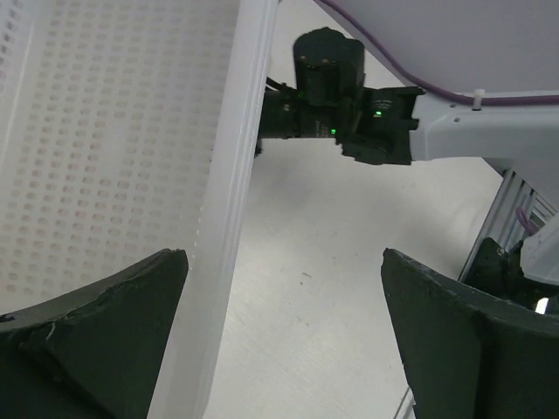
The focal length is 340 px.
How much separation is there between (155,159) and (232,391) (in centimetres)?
34.5

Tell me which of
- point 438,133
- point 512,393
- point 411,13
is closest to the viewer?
point 512,393

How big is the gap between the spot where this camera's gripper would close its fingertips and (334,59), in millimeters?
239

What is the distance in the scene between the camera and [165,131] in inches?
9.03

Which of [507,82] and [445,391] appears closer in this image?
[445,391]

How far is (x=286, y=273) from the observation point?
518 mm

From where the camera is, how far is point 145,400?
112mm

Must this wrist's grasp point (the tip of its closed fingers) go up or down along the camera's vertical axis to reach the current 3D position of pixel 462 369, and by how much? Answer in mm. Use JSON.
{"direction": "down", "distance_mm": 20}

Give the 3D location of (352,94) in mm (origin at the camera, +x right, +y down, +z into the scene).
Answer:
(74, -120, 346)

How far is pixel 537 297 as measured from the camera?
53.2cm

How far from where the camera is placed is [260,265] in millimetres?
509

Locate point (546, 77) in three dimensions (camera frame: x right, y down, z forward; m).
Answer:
(0.487, -0.248, 0.619)

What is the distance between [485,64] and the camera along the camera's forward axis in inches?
26.04

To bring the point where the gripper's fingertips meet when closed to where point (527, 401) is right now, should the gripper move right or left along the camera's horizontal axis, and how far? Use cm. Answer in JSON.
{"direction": "right", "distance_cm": 4.6}

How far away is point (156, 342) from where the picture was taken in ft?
0.40

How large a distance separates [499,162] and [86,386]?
89.6 centimetres

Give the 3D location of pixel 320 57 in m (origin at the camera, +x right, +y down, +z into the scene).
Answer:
(0.039, -0.148, 0.323)

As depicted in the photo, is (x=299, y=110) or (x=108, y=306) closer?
(x=108, y=306)

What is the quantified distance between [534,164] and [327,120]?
61.8cm

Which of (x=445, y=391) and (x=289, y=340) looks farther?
(x=289, y=340)

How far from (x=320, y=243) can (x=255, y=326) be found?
16.4 centimetres

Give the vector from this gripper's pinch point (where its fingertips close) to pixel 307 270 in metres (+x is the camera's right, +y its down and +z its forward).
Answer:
(0.042, 0.070, 0.381)

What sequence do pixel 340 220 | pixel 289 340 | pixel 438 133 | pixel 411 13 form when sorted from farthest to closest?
pixel 411 13, pixel 340 220, pixel 289 340, pixel 438 133

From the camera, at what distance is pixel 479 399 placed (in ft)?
0.24

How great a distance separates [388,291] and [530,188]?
2.745 ft

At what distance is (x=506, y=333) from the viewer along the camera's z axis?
65 millimetres

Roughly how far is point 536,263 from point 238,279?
0.42 m
